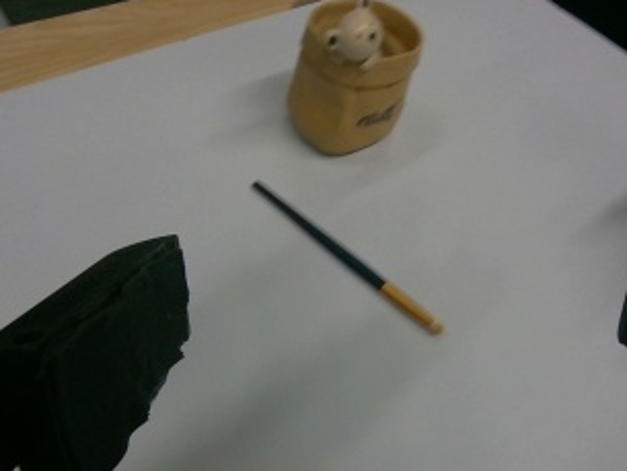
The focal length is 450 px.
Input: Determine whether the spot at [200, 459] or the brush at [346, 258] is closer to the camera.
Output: Of the spot at [200, 459] and the brush at [346, 258], the lower depth value goes to the spot at [200, 459].
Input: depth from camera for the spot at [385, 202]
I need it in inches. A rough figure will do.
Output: The spot at [385, 202] has a depth from the camera of 12 in.
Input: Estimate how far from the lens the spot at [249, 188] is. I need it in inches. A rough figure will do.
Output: The distance between the lens and the spot at [249, 188] is 12 in.
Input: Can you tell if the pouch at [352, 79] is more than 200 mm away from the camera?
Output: yes
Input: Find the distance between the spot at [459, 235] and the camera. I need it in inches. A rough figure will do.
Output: Relative to the camera, the spot at [459, 235] sits at a depth of 12 in.
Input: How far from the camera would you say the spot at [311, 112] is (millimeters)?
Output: The camera sees the spot at [311, 112] at a depth of 301 mm.
